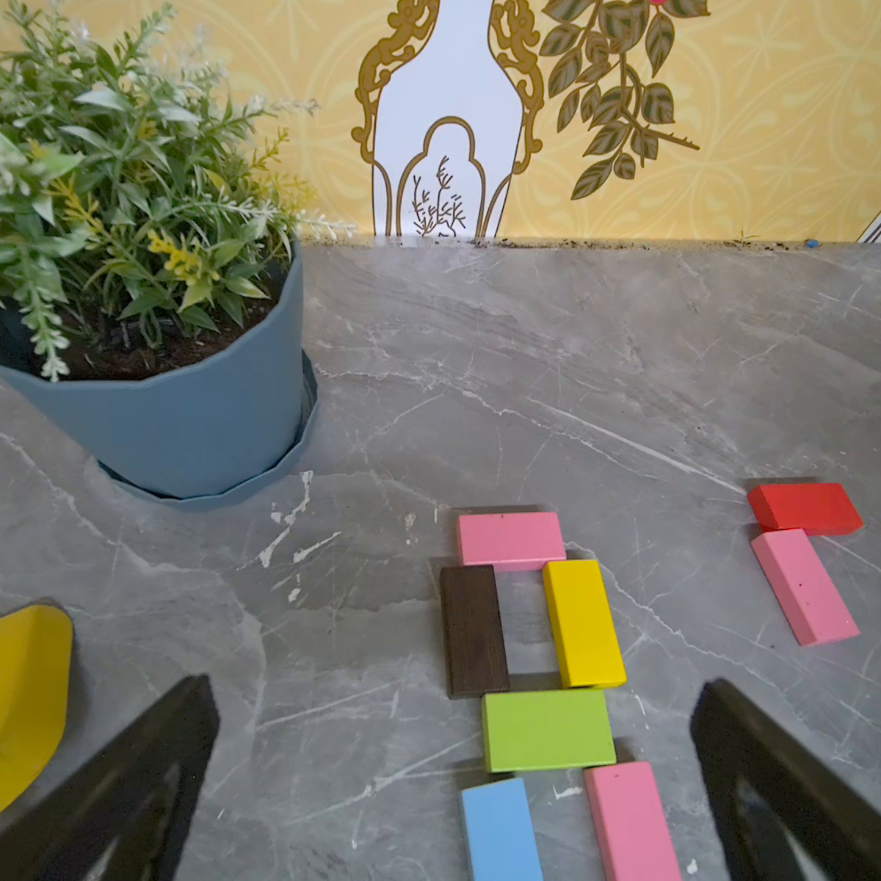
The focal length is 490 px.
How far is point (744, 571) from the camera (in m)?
0.303
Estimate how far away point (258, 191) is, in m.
0.200
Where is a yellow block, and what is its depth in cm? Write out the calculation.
Pixel: (581, 613)
Edge pixels: (553, 630), (612, 619)
Span in pixels = sqrt((612 - 553)^2 + (630 - 619)^2) = 60 px
Actual span ≈ 3.3 cm
Depth = focal length * actual span / span in pixels = 490 * 3.3 / 60 = 26.9 cm
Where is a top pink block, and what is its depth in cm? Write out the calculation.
Pixel: (512, 542)
Edge pixels: (459, 544), (562, 539)
Span in pixels = sqrt((562 - 459)^2 + (544 - 539)^2) = 103 px
Actual span ≈ 6.0 cm
Depth = focal length * actual span / span in pixels = 490 * 6.0 / 103 = 28.5 cm
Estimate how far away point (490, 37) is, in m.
0.367
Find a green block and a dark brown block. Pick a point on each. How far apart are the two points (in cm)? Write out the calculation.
Green block: pixel (546, 729), depth ≈ 23.2 cm
Dark brown block: pixel (477, 671), depth ≈ 24.3 cm
Difference in the image plane ≈ 3.8 cm
Depth difference = 24.3 - 23.2 = 1.1 cm
Total distance = sqrt(difference in the image plane^2 + depth difference^2) = sqrt(3.8^2 + 1.1^2) = 4.0 cm
